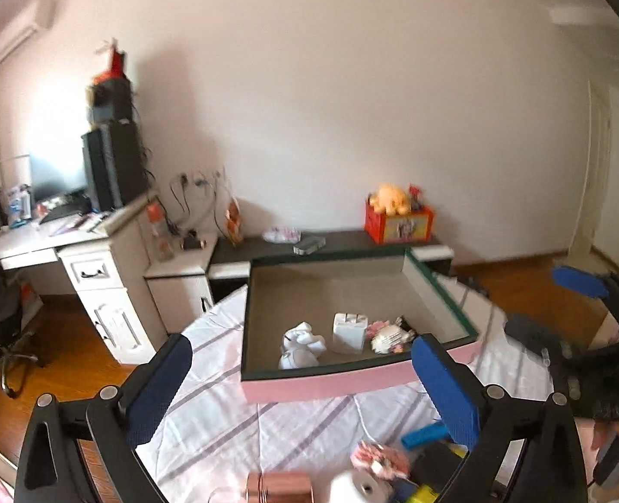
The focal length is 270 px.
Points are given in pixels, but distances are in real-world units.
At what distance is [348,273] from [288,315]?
0.141 m

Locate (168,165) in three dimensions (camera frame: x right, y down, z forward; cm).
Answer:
(-69.7, -43.7, 114.8)

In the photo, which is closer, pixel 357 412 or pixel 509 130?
pixel 357 412

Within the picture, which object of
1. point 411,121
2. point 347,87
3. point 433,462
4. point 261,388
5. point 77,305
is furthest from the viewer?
point 77,305

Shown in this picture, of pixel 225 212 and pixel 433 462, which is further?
pixel 225 212

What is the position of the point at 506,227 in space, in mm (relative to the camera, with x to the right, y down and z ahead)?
(1540, -199, 1652)

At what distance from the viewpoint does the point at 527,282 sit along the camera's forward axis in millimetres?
1611

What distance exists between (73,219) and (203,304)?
74.5cm

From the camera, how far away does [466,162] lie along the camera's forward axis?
1381 millimetres

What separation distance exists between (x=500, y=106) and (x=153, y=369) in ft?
6.666

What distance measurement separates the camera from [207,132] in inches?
44.08

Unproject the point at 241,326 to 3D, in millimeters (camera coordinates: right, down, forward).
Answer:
(-98, 108, 365)

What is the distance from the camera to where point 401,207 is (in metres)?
1.228

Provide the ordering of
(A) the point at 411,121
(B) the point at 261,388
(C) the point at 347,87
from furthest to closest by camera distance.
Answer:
(A) the point at 411,121 > (C) the point at 347,87 > (B) the point at 261,388

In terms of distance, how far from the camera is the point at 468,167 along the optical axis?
4.583 feet

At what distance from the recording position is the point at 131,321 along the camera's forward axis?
2.968 ft

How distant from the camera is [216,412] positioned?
9.33 inches

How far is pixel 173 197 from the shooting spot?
3.988 ft

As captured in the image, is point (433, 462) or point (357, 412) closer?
point (433, 462)

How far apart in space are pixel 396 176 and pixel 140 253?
1330 mm

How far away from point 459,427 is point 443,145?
1.601 meters

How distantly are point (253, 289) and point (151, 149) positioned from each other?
1.140 meters

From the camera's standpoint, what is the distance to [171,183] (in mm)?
1191
